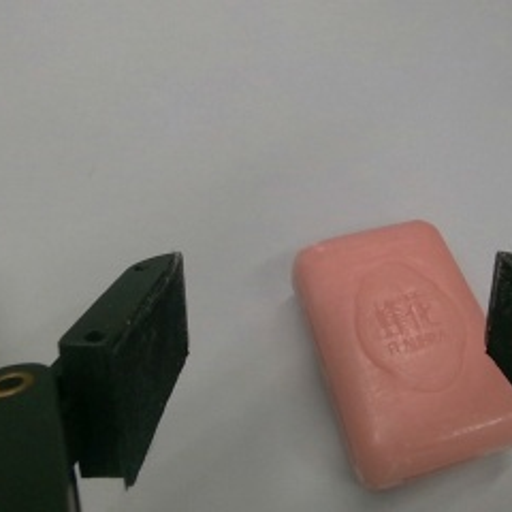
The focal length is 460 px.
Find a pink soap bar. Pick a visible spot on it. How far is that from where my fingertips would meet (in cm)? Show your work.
Where the fingertips would meet: pixel (327, 287), depth: about 11.4 cm
Pink soap bar: pixel (434, 410), depth: about 12.5 cm
Ahead = object depth - fingertip depth = 12.5 - 11.4 = 1.1 cm
Right of the fingertips: about 3.0 cm
Down from the fingertips: about 3.4 cm
Total distance = sqrt(ahead^2 + right^2 + down^2) = sqrt(1.1^2 + 3.0^2 + 3.4^2) = 4.7 cm
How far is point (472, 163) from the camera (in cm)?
21.2
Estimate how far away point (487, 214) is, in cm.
19.6
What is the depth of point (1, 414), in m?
0.059
